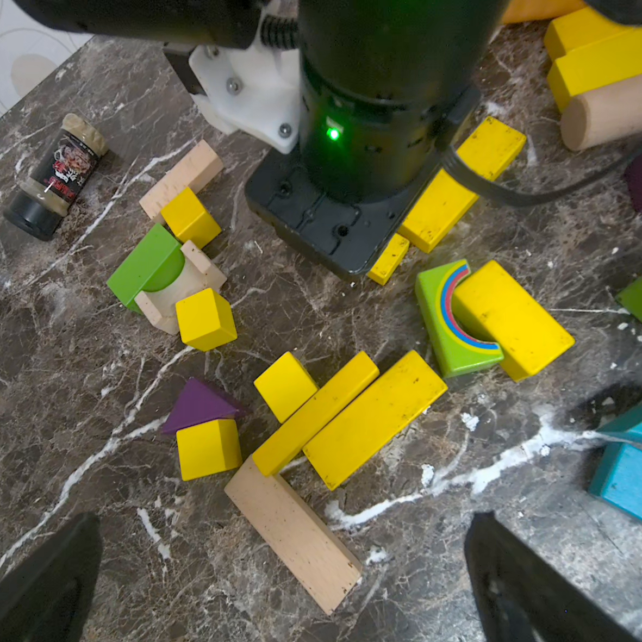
Prompt: How far from the short yellow block seen at (x=499, y=313) is the plain wooden plank seen at (x=318, y=558)? Use inches.
Response: 6 in

Prompt: What is the depth value of the short yellow block seen at (x=499, y=313)? Use inches.
Response: 8 in

Prompt: How much distance separates the camera from the plain wooden plank seen at (x=318, y=558)? Use inches.
Response: 8 in

